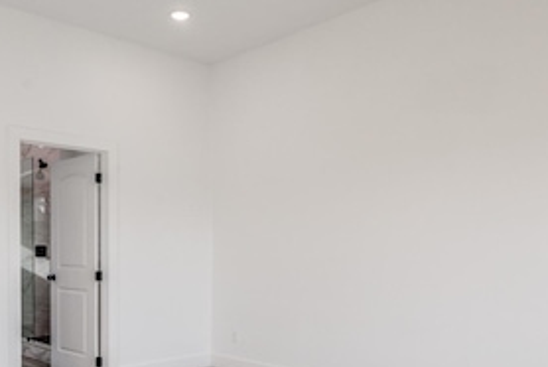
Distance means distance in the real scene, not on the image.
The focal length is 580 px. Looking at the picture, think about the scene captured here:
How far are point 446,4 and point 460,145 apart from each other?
0.96 meters

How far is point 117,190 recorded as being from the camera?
16.5 feet

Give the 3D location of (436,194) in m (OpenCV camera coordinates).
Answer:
(1.12, 0.10, 4.23)

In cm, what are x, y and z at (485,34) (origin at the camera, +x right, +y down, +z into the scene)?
(135, -93, 411)

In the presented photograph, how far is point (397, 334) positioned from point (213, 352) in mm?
2064

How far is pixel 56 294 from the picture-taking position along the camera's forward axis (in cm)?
535

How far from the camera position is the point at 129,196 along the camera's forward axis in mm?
5108

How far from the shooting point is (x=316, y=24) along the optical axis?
5.08 metres

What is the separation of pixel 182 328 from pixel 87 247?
3.93ft

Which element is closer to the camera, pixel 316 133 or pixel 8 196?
pixel 8 196

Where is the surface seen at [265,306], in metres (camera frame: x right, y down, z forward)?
(-0.09, 1.14, 5.20)

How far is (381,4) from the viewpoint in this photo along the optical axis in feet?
15.4

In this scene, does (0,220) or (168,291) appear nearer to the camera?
(0,220)

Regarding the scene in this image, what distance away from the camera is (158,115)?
5430 mm

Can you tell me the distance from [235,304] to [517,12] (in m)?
3.25

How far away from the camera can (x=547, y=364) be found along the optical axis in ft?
11.8

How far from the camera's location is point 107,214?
495 cm

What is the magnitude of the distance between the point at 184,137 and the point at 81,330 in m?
2.08

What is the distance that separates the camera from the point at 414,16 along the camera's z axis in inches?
176

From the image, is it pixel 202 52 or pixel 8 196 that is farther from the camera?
pixel 202 52

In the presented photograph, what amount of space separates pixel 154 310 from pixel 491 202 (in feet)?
9.77
